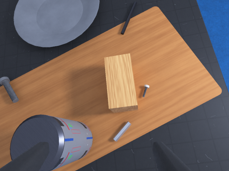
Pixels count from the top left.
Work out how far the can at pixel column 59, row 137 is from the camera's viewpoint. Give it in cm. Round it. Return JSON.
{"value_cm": 18}
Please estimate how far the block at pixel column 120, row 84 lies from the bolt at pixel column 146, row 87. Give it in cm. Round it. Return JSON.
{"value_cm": 6}
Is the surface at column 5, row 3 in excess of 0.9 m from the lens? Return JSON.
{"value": false}
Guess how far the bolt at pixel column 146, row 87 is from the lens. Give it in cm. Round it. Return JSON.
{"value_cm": 30}
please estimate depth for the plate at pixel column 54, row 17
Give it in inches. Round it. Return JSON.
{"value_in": 15}
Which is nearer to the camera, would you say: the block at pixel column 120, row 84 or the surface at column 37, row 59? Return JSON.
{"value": "block at pixel column 120, row 84"}
